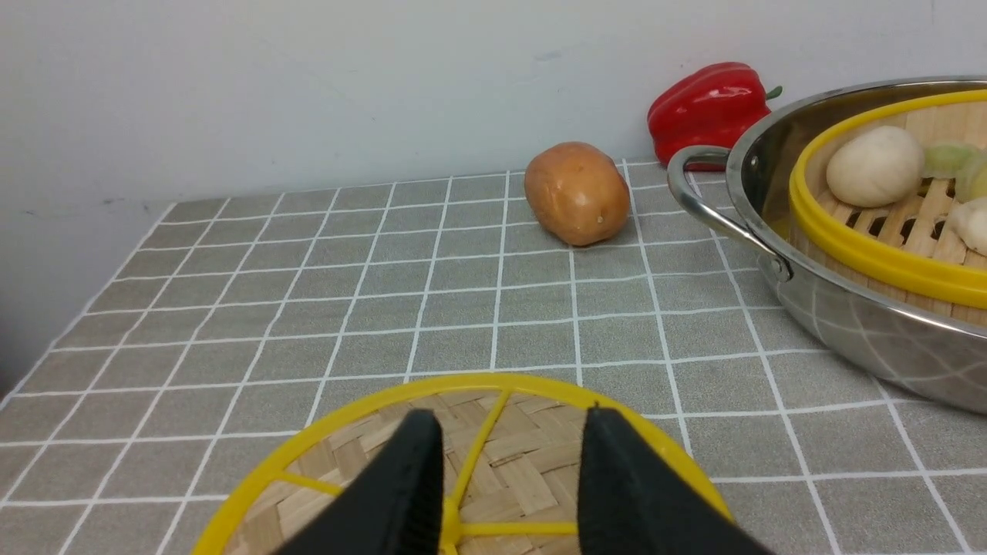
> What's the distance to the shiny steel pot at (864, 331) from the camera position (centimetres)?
About 29.2 cm
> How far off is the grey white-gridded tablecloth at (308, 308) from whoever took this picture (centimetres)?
About 44.3 cm
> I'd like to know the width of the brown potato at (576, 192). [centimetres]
About 6.0 cm
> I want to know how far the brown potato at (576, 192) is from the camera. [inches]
About 17.0 in
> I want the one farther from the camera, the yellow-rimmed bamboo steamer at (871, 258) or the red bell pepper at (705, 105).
The red bell pepper
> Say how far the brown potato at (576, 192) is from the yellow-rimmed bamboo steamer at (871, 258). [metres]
About 0.178 m
